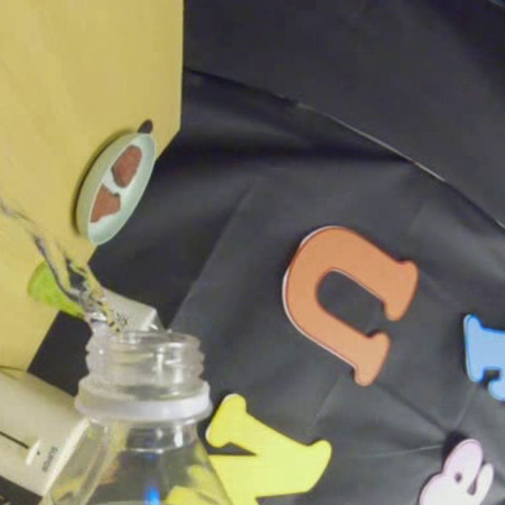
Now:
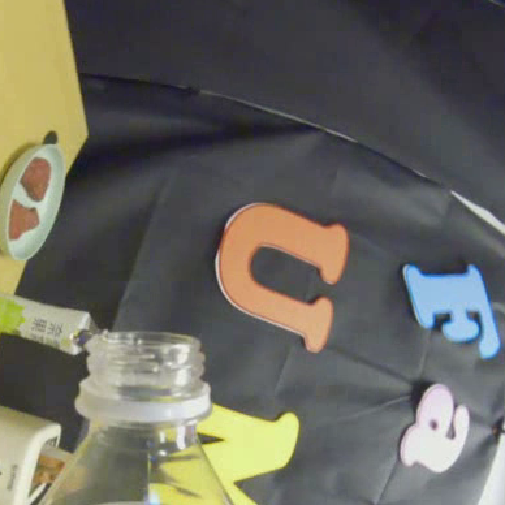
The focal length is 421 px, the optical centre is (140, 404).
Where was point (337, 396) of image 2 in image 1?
[374, 433]
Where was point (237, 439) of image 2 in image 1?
[269, 457]
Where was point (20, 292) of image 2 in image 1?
[87, 275]
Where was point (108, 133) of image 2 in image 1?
[202, 131]
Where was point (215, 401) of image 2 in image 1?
[253, 414]
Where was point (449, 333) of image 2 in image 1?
[494, 391]
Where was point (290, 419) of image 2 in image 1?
[324, 447]
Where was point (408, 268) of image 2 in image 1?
[469, 318]
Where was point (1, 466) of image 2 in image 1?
[41, 446]
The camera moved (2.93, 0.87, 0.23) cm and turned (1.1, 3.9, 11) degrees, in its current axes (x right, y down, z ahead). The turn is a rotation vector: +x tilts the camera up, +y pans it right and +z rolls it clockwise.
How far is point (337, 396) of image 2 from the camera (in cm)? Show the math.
Same point in image 1: (374, 433)
Lens distortion: too large to triangulate
Depth ~ 85.9 cm
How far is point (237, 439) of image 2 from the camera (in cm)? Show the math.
Same point in image 1: (269, 457)
Lens distortion: too large to triangulate
Depth ~ 85.2 cm
